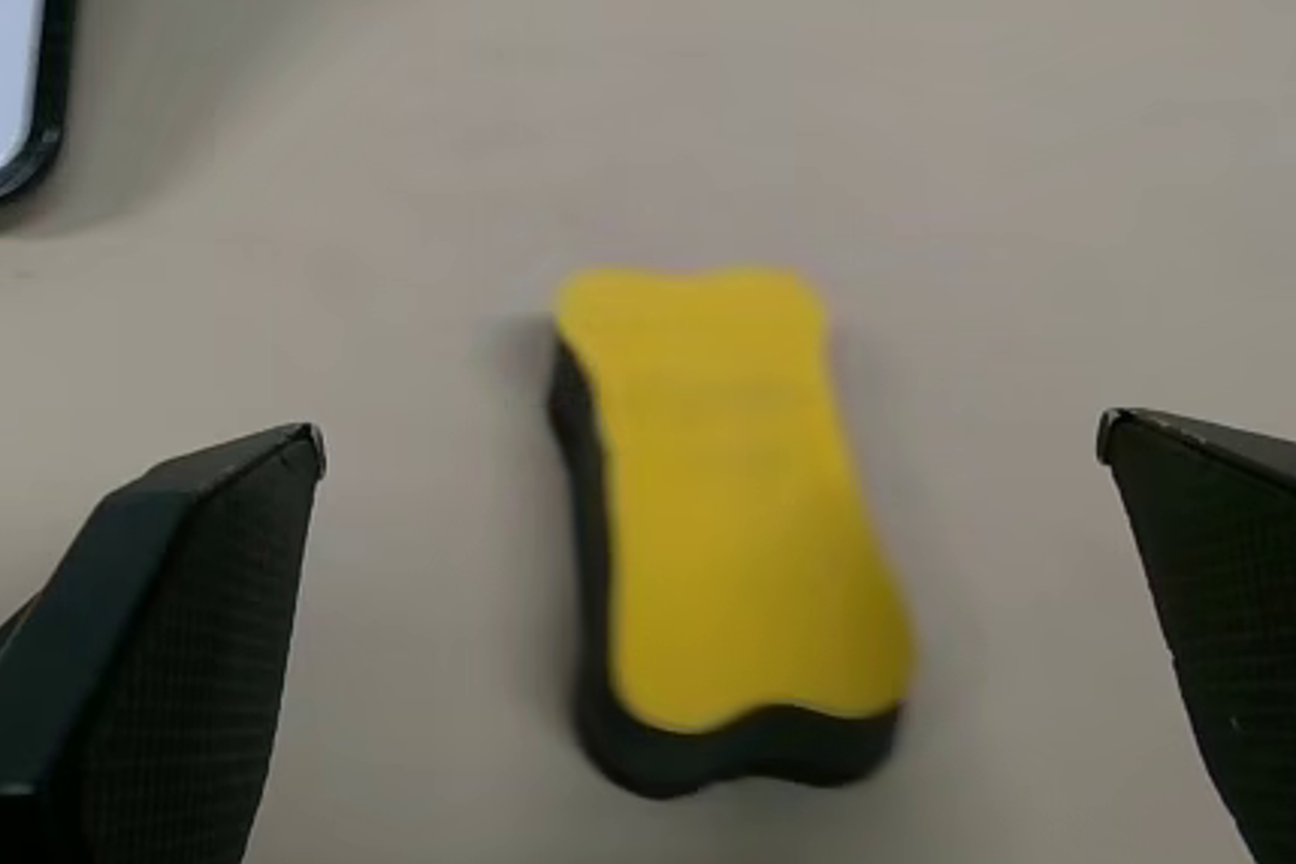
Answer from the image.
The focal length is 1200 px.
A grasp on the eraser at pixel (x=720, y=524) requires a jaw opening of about 3.9 centimeters.
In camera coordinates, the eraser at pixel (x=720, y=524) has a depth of 15.4 centimeters.
